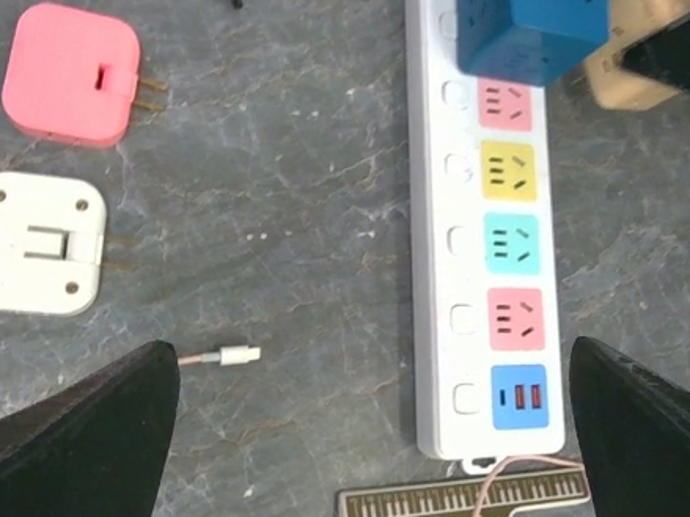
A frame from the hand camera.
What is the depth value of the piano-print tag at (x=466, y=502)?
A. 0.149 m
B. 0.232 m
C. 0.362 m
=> C.
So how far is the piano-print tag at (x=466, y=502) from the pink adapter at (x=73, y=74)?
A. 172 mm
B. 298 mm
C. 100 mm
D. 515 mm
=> B.
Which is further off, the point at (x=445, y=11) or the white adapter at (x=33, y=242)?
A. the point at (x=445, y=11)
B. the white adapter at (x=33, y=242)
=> A.
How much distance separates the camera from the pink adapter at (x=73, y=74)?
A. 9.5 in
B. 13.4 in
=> B.
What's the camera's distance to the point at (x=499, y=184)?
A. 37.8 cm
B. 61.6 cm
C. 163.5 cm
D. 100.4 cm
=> A.
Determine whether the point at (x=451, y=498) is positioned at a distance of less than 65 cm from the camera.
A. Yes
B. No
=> A.
